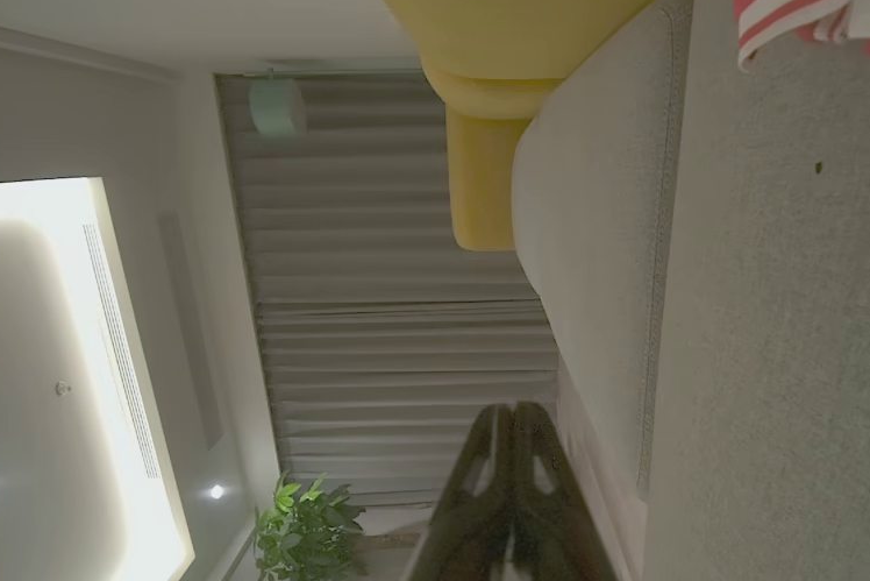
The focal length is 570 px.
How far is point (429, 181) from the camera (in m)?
3.528
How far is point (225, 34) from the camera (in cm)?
229.4
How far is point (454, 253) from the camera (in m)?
3.681
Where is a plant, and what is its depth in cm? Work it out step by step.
Location: (306, 558)
Edges: (259, 575), (350, 504)
Size in the image = √((350 − 259)² + (575 − 504)²) = 115 px
Real size ≈ 71.7 cm
Distance from the camera = focal length × real size / size in the image = 570 × 71.7 / 115 = 355.4 cm
